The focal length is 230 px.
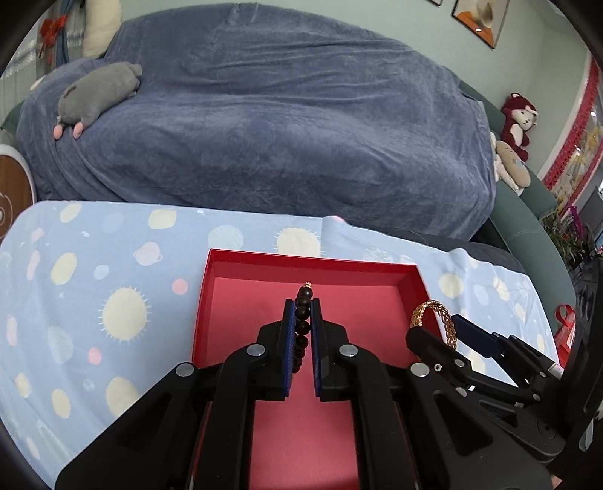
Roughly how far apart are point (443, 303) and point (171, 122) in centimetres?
84.0

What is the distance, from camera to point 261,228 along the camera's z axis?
12.28 inches

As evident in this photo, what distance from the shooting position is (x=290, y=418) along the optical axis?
168mm

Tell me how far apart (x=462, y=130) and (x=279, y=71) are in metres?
0.978

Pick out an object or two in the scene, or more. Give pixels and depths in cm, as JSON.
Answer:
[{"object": "open red box", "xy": [313, 262], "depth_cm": 23.8}]

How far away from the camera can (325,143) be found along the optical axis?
679 mm

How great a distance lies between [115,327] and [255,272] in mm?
172

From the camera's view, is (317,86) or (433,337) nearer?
(433,337)

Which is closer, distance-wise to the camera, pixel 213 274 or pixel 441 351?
pixel 441 351

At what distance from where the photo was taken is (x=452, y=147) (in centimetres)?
92.2

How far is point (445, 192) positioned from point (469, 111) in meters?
0.662

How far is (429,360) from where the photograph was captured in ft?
0.370

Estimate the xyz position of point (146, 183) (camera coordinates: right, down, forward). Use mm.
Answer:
(-510, -200, 616)

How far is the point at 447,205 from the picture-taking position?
2.776ft

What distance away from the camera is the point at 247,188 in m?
0.707

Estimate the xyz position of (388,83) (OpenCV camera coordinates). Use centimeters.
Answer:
(41.7, -77.9, 86.7)

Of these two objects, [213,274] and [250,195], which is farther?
[250,195]

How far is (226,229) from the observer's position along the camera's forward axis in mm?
297
